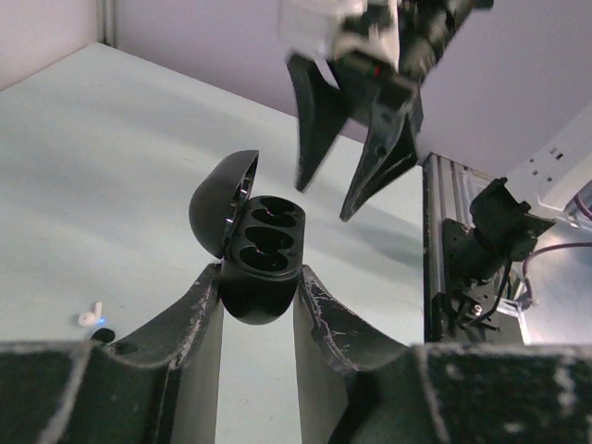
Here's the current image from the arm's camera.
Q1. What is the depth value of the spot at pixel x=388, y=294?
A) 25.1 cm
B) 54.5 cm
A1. B) 54.5 cm

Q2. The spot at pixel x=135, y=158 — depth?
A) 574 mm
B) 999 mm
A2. A) 574 mm

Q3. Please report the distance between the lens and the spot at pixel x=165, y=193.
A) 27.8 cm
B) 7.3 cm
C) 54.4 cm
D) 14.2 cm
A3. C) 54.4 cm

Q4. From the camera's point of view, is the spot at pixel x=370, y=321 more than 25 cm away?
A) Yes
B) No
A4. A) Yes

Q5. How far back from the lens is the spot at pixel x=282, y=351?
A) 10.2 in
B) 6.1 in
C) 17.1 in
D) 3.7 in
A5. C) 17.1 in

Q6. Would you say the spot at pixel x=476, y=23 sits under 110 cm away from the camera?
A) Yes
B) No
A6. A) Yes

